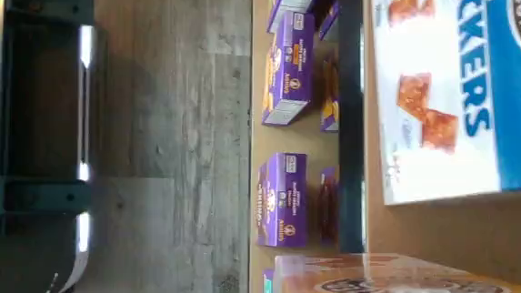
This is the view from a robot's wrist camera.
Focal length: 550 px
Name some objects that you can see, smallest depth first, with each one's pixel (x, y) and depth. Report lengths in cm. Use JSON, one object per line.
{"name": "purple cracker box", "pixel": [281, 211], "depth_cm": 79.3}
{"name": "purple cracker box", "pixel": [287, 85], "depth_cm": 81.9}
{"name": "purple cracker box", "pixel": [329, 122], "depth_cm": 97.2}
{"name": "purple cracker box", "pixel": [328, 30], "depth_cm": 100.1}

